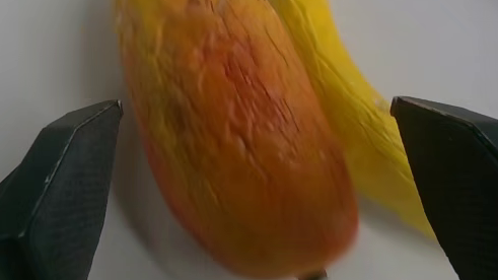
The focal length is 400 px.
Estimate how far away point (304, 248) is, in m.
0.088
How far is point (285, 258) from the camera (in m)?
0.088
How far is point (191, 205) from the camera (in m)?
0.090
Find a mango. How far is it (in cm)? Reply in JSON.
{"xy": [243, 150], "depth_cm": 8.7}
